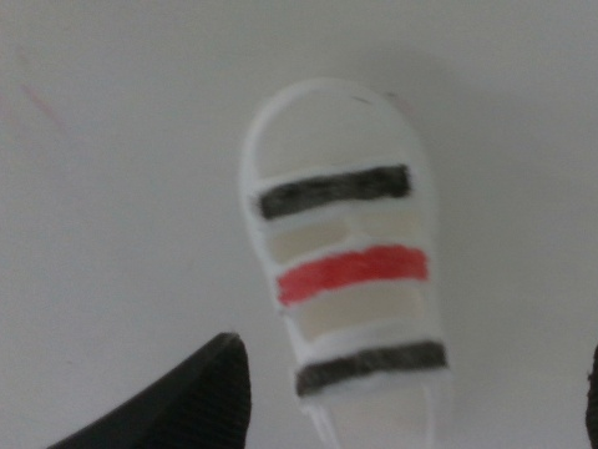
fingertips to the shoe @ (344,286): 3.8 cm
